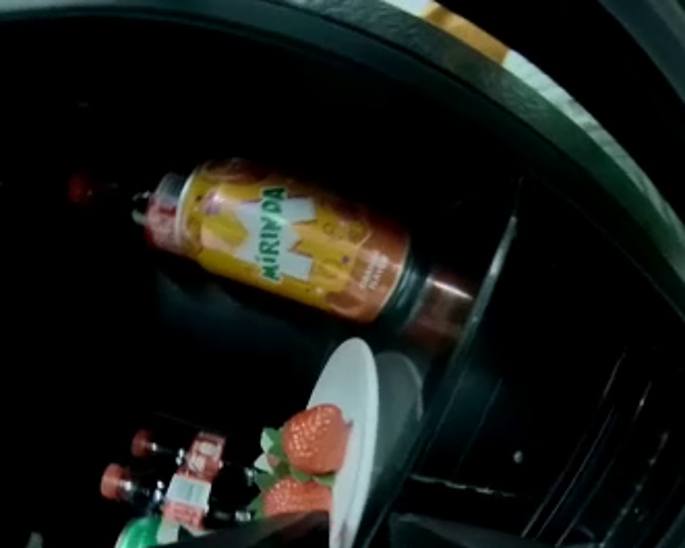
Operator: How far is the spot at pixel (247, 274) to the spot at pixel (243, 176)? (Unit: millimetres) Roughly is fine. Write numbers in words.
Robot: forty-six millimetres
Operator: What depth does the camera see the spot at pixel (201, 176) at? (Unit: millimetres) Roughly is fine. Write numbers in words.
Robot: one hundred forty-eight millimetres
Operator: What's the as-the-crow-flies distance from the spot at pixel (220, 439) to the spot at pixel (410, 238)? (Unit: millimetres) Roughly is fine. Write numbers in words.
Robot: two hundred fifty-nine millimetres
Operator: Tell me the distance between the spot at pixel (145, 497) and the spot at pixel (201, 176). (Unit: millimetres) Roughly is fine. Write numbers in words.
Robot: two hundred forty-three millimetres
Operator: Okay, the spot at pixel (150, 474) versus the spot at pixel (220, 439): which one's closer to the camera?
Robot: the spot at pixel (150, 474)
